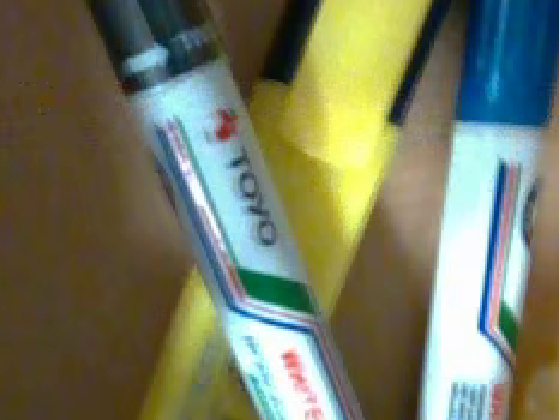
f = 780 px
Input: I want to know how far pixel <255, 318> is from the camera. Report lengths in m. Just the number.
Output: 0.109
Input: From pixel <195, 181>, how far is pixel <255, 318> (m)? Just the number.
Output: 0.021
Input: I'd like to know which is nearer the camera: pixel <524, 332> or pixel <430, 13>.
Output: pixel <430, 13>
